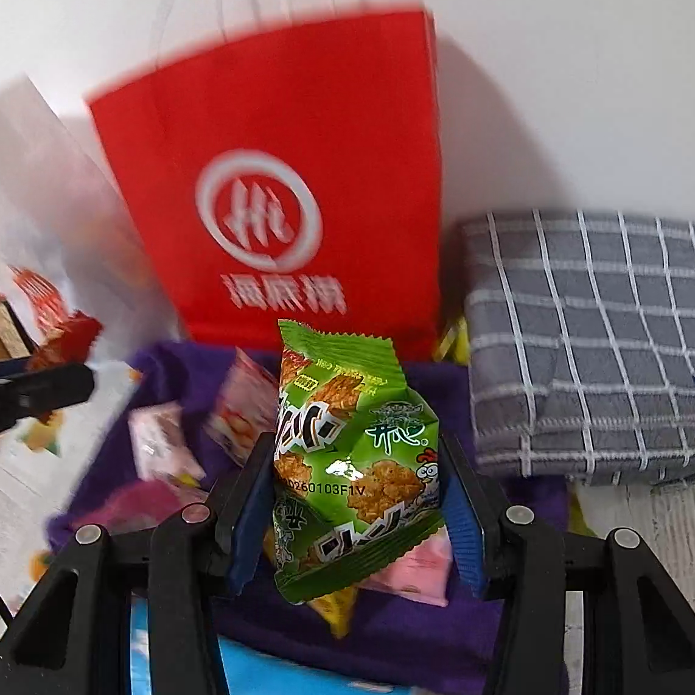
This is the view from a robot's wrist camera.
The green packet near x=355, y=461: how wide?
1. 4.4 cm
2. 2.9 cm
1.
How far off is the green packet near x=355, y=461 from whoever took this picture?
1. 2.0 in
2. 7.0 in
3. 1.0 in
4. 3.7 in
4.
